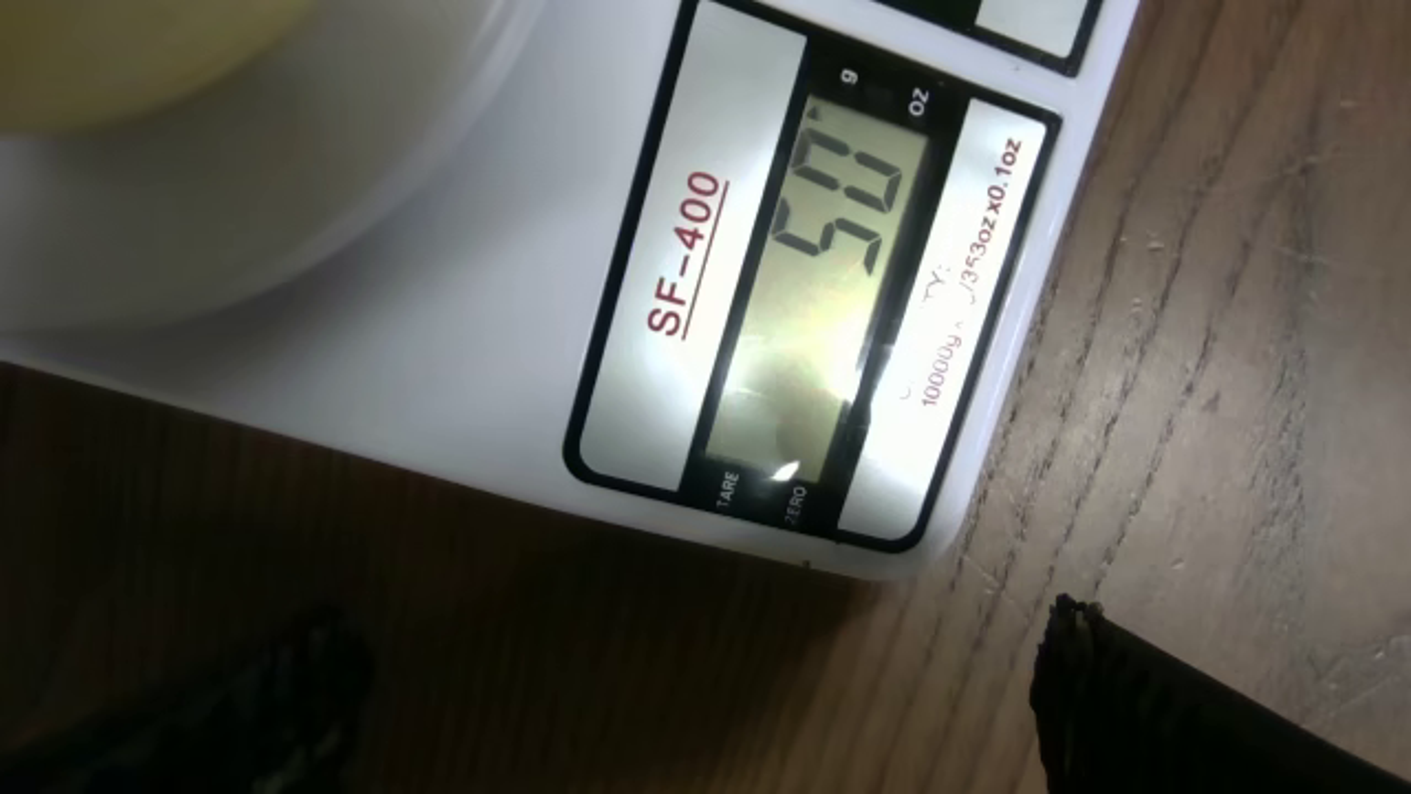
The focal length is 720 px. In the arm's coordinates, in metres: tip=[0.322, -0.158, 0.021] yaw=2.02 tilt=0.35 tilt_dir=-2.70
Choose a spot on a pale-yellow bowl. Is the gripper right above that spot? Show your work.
Pale-yellow bowl: pixel (104, 58)
Going straight down, the gripper lands at: (702, 572)
Offset right in the picture: about -0.062 m
Offset up in the picture: about 0.070 m
Picture right, in the arm's axes = (cos(yaw), sin(yaw)) = (cos(2.02), sin(2.02)) = (-0.434, 0.901)
Picture up, in the arm's axes = (-sin(yaw), cos(yaw)) = (-0.901, -0.434)
Move = offset right * picture right + offset up * picture up = -0.062 * (-0.434, 0.901) + 0.070 * (-0.901, -0.434) = (-0.036, -0.086) m
Goal = tip + move = (0.322, -0.158) + (-0.036, -0.086) = (0.286, -0.244) m
Distance to move = sqrt((-0.036)^2 + (-0.086)^2) = 0.093 m
Lined up (within 0.02 m)? 0.093 >= 0.02, so no
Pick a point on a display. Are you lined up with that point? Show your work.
Display: pixel (854, 164)
Going straight down, the gripper lands at: (702, 572)
Offset right in the picture: about 0.021 m
Offset up in the picture: about 0.066 m
Picture right, in the arm's axes = (cos(yaw), sin(yaw)) = (cos(2.02), sin(2.02)) = (-0.434, 0.901)
Picture up, in the arm's axes = (-sin(yaw), cos(yaw)) = (-0.901, -0.434)
Move = offset right * picture right + offset up * picture up = 0.021 * (-0.434, 0.901) + 0.066 * (-0.901, -0.434) = (-0.069, -0.010) m
Goal = tip + move = (0.322, -0.158) + (-0.069, -0.010) = (0.253, -0.168) m
Distance to move = sqrt((-0.069)^2 + (-0.010)^2) = 0.070 m
Lined up (within 0.02 m)? 0.070 >= 0.02, so no
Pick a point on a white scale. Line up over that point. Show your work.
White scale: pixel (673, 327)
Going straight down, the gripper lands at: (702, 572)
Offset right in the picture: about -0.004 m
Offset up in the picture: about 0.043 m
Picture right, in the arm's axes = (cos(yaw), sin(yaw)) = (cos(2.02), sin(2.02)) = (-0.434, 0.901)
Picture up, in the arm's axes = (-sin(yaw), cos(yaw)) = (-0.901, -0.434)
Move = offset right * picture right + offset up * picture up = -0.004 * (-0.434, 0.901) + 0.043 * (-0.901, -0.434) = (-0.037, -0.022) m
Goal = tip + move = (0.322, -0.158) + (-0.037, -0.022) = (0.285, -0.180) m
Distance to move = sqrt((-0.037)^2 + (-0.022)^2) = 0.043 m
Lined up to begin with (within 0.02 m)? 0.043 >= 0.02, so no
